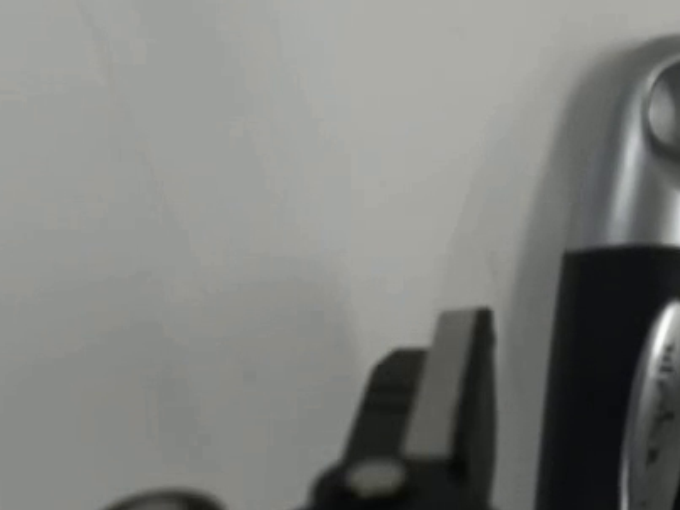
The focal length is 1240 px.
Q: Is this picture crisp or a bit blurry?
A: It is a bit blurry, with soft edges throughout.
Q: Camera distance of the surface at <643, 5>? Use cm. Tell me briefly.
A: About 19 cm from the camera.
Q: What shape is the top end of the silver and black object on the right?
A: The part in view is smoothly rounded.
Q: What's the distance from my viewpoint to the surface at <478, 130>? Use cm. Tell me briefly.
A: Somewhere near 20 cm.
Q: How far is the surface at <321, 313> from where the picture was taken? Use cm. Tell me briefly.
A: Maybe 20 cm.
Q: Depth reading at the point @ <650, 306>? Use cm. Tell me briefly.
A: Looks like 17 cm.
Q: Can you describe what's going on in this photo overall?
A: A dark gripper reaches up from the bottom edge over a plain, pale surface. On the right, partly cut off by the frame, is a silver and black object that looks like a handle. The rest of the view is mostly empty, with soft shadows.
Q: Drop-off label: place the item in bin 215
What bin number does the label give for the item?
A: The label gives bin 215.
